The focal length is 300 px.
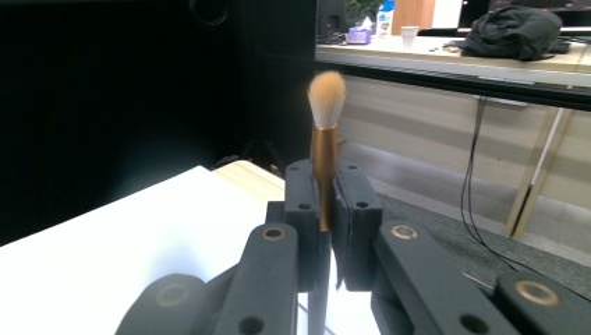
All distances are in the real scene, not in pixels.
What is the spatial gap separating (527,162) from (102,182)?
1664 mm

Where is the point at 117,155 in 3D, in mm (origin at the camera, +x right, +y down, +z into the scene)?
(-716, -46, 1219)

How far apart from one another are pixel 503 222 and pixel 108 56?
1.769 meters

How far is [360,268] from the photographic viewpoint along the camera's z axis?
0.079m

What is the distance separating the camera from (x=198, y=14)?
1331 millimetres

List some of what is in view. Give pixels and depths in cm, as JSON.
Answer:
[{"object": "makeup brush", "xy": [324, 148], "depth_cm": 9.1}]

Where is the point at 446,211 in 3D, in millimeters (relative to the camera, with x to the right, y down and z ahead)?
(772, 227, 1538)

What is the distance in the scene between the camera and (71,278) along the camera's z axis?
0.378 meters

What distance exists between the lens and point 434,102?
1.305 metres

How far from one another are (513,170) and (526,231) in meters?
0.362

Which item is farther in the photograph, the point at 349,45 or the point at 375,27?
the point at 375,27

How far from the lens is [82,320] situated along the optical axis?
0.326 meters

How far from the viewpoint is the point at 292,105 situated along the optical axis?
140.8cm

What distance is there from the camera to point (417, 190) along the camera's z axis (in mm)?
1700

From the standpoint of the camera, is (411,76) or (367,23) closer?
(411,76)

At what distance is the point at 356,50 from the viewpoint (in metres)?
1.438

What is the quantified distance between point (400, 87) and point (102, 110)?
48.93 inches

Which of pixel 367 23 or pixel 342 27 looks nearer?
pixel 367 23
